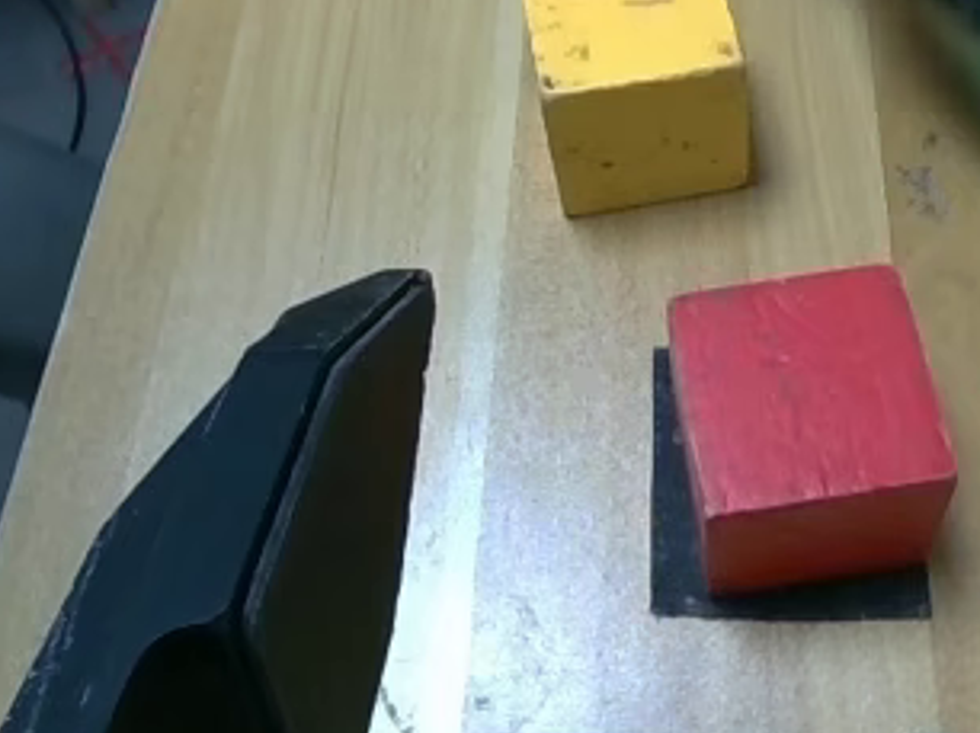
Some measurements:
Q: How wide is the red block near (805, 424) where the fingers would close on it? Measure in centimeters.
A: 4.0 cm
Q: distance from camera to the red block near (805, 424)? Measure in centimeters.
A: 19.6 cm
